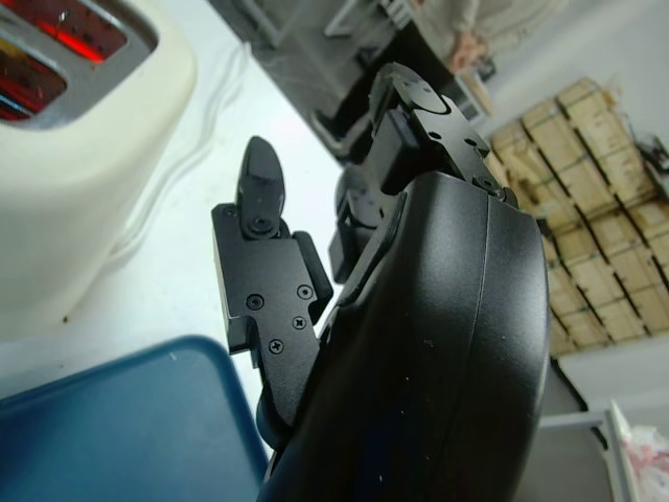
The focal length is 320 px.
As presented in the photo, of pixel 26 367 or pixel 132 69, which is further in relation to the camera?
pixel 26 367

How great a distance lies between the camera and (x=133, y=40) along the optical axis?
5.23 inches

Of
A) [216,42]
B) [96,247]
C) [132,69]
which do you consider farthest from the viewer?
[216,42]

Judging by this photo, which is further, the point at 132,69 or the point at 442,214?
the point at 132,69

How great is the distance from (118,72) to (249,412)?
0.240 m

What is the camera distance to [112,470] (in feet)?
0.618

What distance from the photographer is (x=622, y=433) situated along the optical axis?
51.26 inches

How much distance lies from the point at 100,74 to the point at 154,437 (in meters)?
0.217

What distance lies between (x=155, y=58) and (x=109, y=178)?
0.200ft

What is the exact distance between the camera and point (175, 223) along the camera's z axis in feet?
0.942

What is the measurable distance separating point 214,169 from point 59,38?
8.25 inches

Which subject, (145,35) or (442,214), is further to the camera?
(145,35)

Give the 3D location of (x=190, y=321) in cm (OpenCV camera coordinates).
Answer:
(-11.2, 6.2, 26.2)

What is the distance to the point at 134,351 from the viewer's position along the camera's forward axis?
0.223 metres

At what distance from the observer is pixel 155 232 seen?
0.270 metres

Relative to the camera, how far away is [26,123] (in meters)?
0.086

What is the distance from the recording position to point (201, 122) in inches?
14.25

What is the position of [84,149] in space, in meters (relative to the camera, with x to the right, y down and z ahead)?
(-0.073, -0.029, 0.094)

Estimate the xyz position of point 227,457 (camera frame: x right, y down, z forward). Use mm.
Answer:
(-75, 159, 237)

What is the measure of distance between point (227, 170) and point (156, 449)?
0.268m

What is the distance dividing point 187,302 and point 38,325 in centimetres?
10.0

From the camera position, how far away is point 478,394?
2.08 inches

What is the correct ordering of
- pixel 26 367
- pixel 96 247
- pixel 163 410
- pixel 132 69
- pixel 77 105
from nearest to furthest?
pixel 77 105 < pixel 132 69 < pixel 96 247 < pixel 26 367 < pixel 163 410
